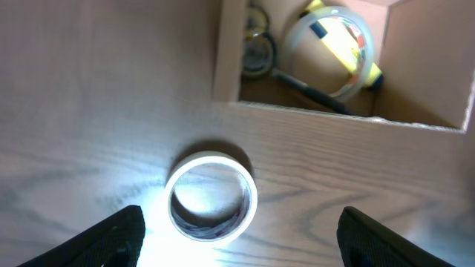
The distance from the camera to the box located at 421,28 comes out to 23cm.
The gap from the gripper tips to the white tape roll located at 217,236 is around 16cm.
To grasp the box, the jaws have to slide right.
